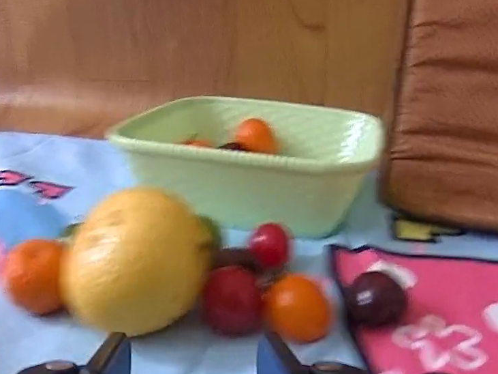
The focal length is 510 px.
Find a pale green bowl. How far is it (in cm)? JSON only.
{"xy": [307, 188], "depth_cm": 28.5}
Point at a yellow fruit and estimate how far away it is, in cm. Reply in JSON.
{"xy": [137, 258], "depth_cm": 19.7}
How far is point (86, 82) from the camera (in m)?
0.547
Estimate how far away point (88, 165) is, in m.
0.436
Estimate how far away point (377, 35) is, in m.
0.429
